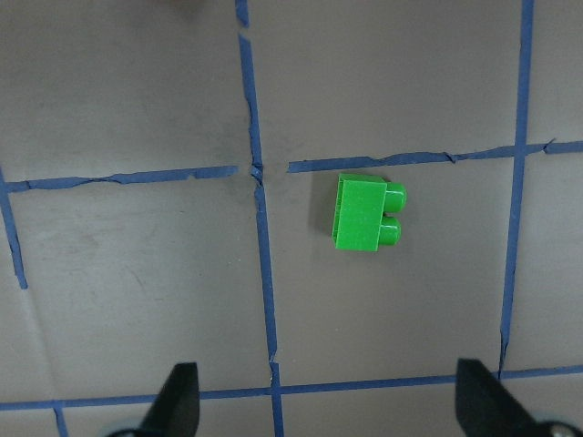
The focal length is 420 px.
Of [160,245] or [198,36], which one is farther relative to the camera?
[160,245]

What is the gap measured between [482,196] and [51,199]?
0.404 m

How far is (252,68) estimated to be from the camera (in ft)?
1.188

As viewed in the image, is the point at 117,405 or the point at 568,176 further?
the point at 117,405

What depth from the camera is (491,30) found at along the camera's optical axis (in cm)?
35.5

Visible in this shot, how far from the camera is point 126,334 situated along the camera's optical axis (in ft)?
1.421

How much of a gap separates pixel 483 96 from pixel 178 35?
26.9 cm

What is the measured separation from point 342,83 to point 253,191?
0.126 metres

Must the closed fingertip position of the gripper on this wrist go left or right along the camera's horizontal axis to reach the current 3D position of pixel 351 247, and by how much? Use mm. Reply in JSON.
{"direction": "right", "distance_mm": 37}

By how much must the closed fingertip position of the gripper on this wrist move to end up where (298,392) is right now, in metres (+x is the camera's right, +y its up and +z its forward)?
(-0.009, -0.132, 0.295)

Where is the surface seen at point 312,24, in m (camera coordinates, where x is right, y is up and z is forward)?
(0.013, 0.161, 0.352)

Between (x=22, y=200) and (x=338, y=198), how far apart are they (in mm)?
296

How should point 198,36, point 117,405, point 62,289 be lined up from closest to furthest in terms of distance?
1. point 198,36
2. point 62,289
3. point 117,405

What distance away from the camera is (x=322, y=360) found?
1.456 feet

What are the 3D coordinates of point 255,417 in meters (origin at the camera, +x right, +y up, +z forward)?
(-0.046, -0.222, 0.463)

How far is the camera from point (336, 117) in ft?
1.229

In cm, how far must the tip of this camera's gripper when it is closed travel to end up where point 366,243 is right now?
22.2

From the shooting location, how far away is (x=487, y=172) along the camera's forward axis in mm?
389

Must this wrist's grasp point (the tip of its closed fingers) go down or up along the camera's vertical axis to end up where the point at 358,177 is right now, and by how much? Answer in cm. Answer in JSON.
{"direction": "up", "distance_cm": 9.5}

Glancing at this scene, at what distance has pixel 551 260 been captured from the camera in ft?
1.359

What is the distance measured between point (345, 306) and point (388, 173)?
14.1 centimetres

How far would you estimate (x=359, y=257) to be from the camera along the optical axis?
0.411 meters

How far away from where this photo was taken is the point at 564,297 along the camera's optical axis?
1.395ft

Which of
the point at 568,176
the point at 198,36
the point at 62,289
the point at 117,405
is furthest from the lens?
the point at 117,405

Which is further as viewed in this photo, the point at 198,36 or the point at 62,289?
the point at 62,289

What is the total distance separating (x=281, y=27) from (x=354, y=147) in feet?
0.392

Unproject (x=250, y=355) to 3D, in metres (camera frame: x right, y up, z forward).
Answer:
(-0.049, -0.147, 0.441)
